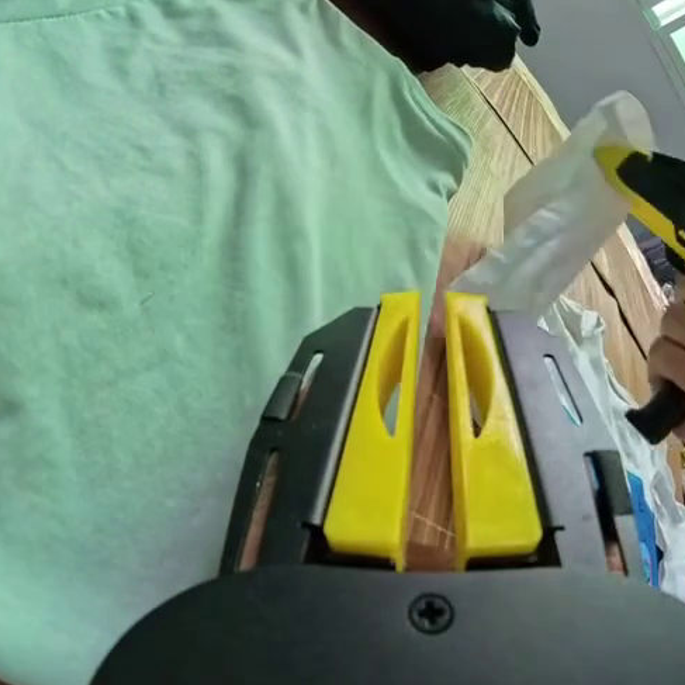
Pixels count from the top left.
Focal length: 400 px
nearest to cam (point <211, 251>|point <436, 290>): point <211, 251>
nearest to cam (point <73, 374>|point <142, 341>): point <73, 374>
nearest to cam (point <342, 515>|point <139, 526>): point <342, 515>
direct distance point <398, 626>–point <73, 374>: 5.0 inches
dist point <142, 341> to point <436, 290>: 8.2 inches
point <398, 626> camera depth: 1.9 inches
line length point <139, 526> to point <342, 515>: 3.7 inches
